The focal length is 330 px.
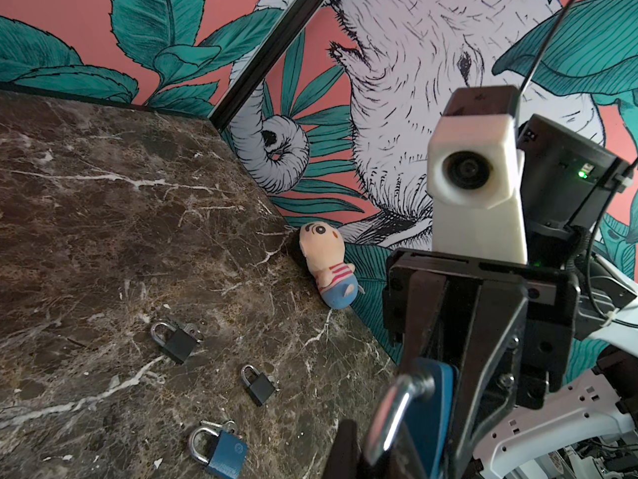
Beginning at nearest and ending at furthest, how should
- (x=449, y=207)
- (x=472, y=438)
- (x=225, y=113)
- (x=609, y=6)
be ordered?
(x=472, y=438) → (x=449, y=207) → (x=609, y=6) → (x=225, y=113)

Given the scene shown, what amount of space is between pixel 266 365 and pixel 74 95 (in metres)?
0.481

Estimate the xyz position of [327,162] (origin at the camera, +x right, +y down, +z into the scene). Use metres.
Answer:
(0.025, -0.167, 0.786)

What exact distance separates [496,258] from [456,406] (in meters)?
0.083

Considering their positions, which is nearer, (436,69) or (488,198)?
(488,198)

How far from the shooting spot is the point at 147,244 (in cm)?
48.4

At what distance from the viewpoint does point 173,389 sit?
15.35 inches

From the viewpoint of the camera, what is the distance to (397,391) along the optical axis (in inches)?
3.37

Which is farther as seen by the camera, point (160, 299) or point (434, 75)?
point (434, 75)

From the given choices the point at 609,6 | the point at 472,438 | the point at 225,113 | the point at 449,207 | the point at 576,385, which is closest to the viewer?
the point at 472,438

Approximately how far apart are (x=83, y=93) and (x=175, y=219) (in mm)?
257

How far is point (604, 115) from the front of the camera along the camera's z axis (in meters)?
0.535

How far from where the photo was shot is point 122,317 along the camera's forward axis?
402 millimetres

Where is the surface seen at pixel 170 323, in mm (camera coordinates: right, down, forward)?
(-173, 95, 435)

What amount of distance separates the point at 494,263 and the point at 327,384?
44.4cm

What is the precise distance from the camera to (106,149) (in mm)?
538

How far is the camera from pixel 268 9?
702mm

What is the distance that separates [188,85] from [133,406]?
1.930 feet

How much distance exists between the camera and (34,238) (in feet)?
1.294

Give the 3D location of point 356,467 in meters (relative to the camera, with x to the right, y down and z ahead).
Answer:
(0.009, 0.048, 0.074)

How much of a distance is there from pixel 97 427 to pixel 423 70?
2.328 feet

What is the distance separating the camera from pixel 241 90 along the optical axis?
817 millimetres

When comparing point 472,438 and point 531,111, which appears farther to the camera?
point 531,111
